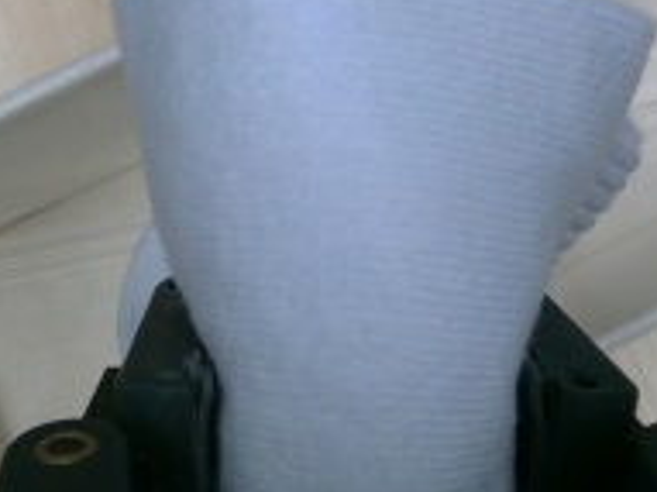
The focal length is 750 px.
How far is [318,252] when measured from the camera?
7.4 centimetres

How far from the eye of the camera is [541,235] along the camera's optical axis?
8.2 cm

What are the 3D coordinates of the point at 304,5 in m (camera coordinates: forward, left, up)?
(0.070, 0.002, 0.022)

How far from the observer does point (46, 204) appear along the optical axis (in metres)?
0.239

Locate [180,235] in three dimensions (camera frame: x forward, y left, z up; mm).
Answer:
(81, 16, 1)

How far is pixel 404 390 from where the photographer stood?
7.5 cm

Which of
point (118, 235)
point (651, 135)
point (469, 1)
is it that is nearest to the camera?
point (469, 1)

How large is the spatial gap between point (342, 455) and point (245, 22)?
4.3cm

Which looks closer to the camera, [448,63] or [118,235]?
[448,63]

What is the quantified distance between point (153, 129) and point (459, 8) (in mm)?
34

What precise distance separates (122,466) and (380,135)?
0.128 ft

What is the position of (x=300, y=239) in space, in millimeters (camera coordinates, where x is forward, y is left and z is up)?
(74, 3, 1)

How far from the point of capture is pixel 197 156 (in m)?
0.076

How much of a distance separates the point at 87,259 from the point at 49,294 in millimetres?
17

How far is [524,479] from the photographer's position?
0.081m

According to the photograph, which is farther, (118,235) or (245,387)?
(118,235)

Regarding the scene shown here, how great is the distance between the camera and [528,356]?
85 mm

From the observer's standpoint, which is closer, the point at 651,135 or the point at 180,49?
the point at 180,49

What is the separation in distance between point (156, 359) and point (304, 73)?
33 mm

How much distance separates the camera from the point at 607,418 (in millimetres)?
78

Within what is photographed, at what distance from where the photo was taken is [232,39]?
2.82 inches

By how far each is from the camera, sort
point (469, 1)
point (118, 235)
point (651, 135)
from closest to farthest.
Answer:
1. point (469, 1)
2. point (118, 235)
3. point (651, 135)
